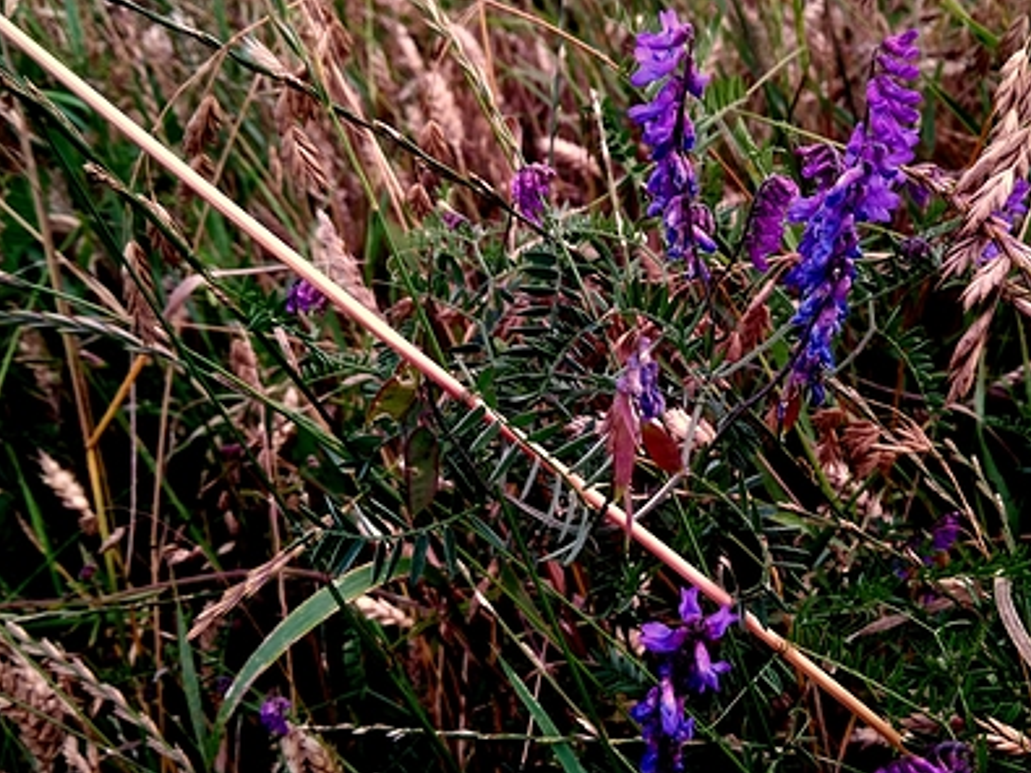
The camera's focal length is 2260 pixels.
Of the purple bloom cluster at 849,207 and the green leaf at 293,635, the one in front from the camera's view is the purple bloom cluster.
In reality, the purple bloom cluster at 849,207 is 1.8 centimetres wide.
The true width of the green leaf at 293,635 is 0.6 centimetres.
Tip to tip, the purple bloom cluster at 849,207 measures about 7.3 centimetres.
